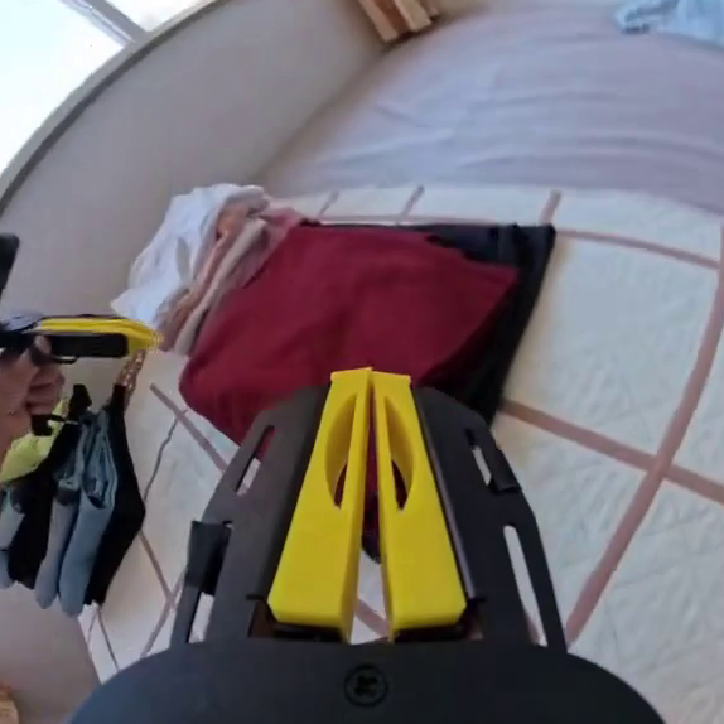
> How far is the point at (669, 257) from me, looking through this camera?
211 millimetres.
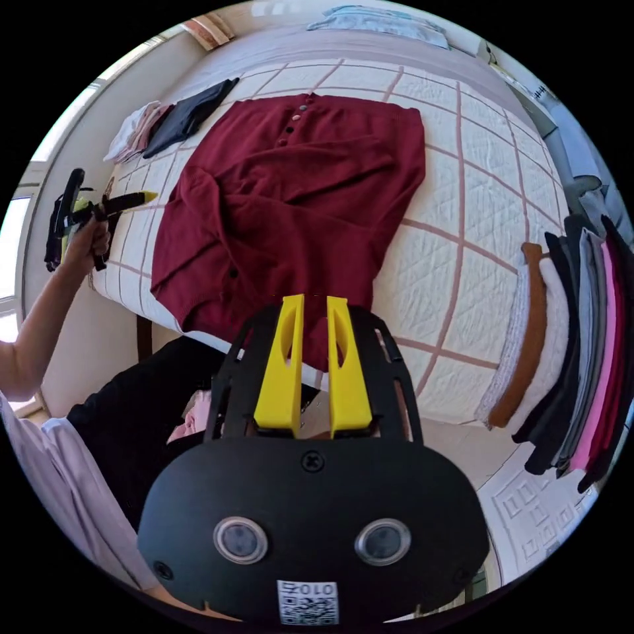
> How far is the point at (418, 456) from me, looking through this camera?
43 millimetres.
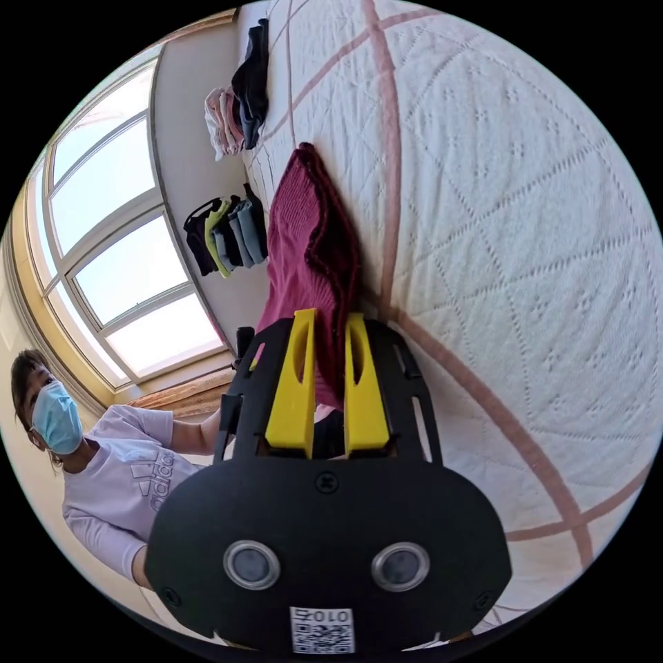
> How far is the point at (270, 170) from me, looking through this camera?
273 millimetres.
